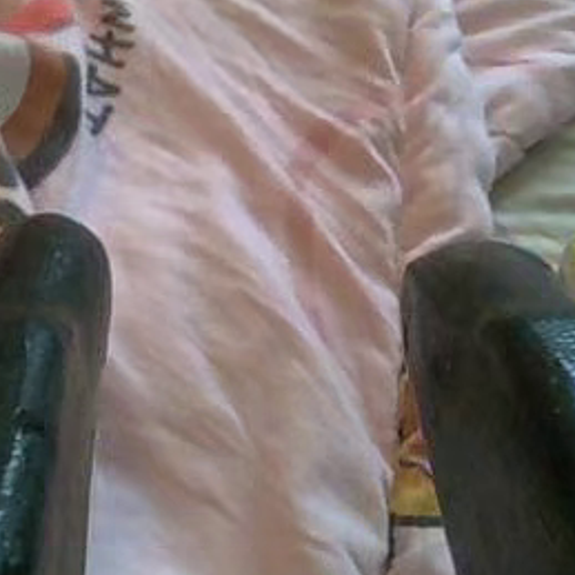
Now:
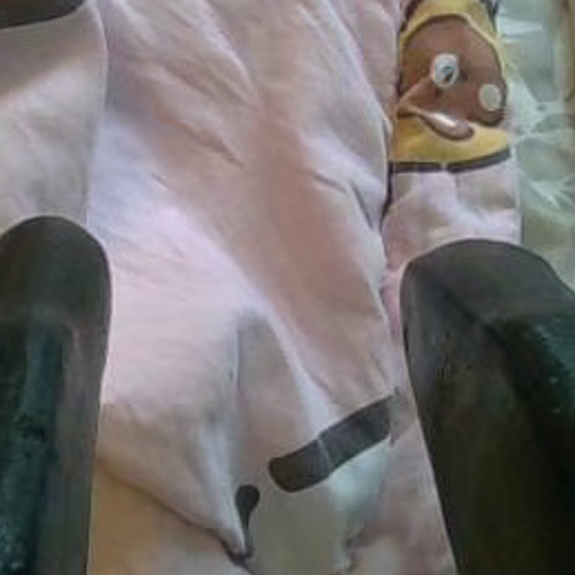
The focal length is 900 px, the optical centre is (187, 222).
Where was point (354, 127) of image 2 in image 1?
[350, 483]
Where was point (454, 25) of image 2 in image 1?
hidden
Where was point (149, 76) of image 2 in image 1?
[148, 435]
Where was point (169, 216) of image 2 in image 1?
out of view
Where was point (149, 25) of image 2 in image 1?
[147, 385]
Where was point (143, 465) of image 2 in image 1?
out of view
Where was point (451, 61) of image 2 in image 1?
hidden
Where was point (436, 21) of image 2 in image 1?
hidden
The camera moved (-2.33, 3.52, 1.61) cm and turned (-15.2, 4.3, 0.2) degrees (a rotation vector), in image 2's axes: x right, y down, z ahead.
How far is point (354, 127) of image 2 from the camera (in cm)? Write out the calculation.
In image 1: (350, 483)
Lens distortion: small
Corrected for the turn = (350, 483) rotated by (15.2, -4.3, -0.2) degrees = (276, 235)
Shift in y = 235 - 127 = 108 px
Pixels from centre = 235 - 222 = 13 px
Depth = (focal length * move down - pixels from centre * move ahead) / shift = (900 * 3.52 - 13 * 1.61) / 108 = (3168 - 20.93) / 108 = 3147.07 / 108 = 29.1 cm
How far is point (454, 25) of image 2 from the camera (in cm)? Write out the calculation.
In image 1: hidden, so can't triangulate
Depth: about 31.5 cm
